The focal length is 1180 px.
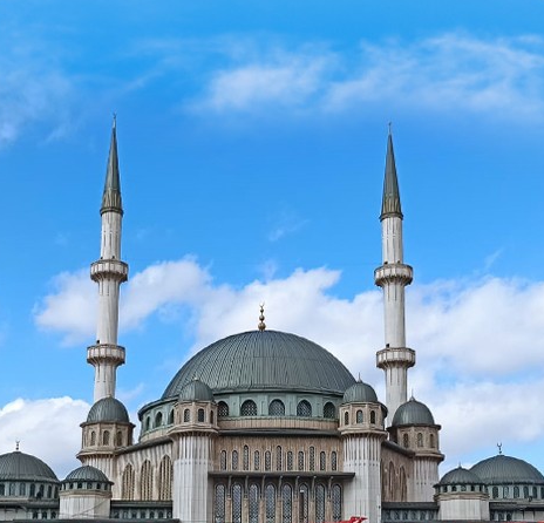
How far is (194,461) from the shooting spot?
79096 mm

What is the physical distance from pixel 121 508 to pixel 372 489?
1695 cm

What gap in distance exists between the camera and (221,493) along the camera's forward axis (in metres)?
80.0

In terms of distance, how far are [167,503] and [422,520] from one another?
17.3 m

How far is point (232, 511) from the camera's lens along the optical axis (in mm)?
79762

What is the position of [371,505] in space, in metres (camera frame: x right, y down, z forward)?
(6.56, 16.23, 78.79)

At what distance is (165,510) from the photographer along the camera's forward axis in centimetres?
7980

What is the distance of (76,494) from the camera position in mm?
79837

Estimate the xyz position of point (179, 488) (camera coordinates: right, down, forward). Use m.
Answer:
(-6.13, 15.10, 78.70)

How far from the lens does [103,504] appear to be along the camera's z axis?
80.0 meters

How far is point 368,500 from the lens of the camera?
78837 millimetres

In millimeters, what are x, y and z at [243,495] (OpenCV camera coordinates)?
(-1949, 15807, 79990)

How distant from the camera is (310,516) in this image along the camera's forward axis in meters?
79.6

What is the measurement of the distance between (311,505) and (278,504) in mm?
2232

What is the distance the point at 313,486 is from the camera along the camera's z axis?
80.5 metres
